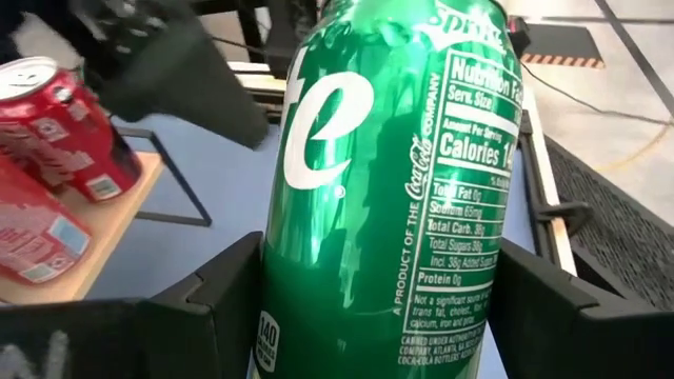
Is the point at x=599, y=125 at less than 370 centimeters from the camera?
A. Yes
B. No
A
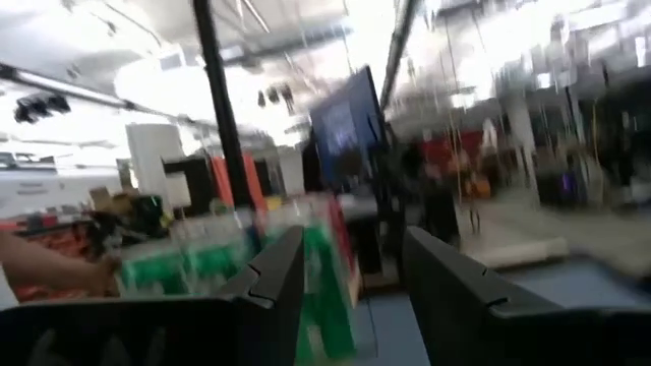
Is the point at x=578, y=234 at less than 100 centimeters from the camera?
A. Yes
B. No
B
